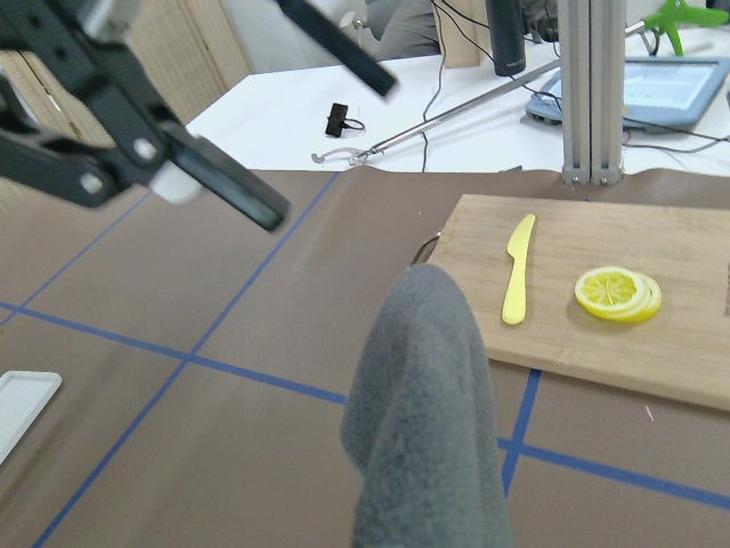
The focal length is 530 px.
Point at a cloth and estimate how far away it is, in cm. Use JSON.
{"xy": [454, 491], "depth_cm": 13.4}
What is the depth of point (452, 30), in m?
1.34
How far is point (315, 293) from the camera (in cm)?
66.4
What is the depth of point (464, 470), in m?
0.14
